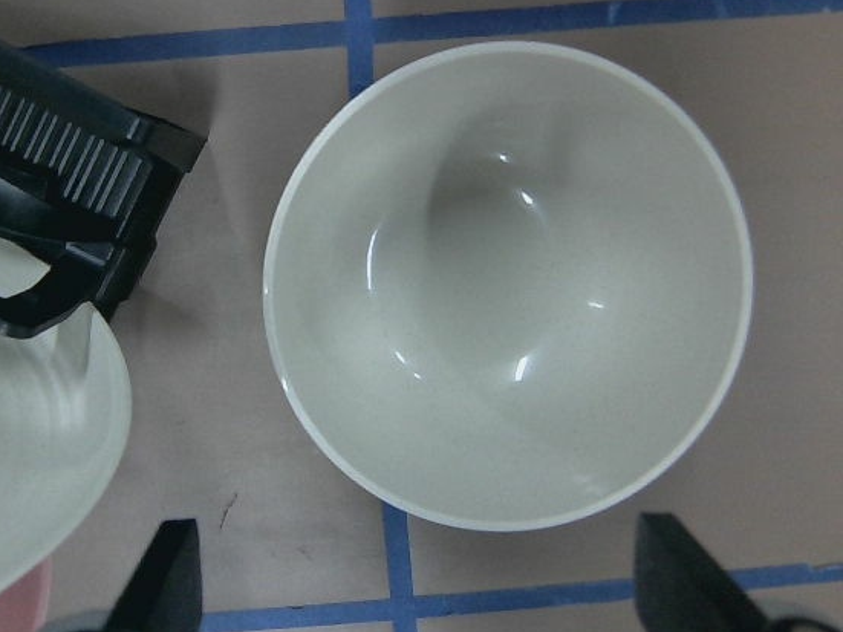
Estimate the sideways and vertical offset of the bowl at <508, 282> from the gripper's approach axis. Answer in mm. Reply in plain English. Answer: Aligning the claw with the bowl at <508, 282> in the gripper's own frame takes 48 mm to the right and 40 mm up.
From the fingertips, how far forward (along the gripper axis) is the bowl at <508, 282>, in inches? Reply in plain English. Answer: The forward distance from the fingertips along the tool axis to the bowl at <508, 282> is 5.3 in.
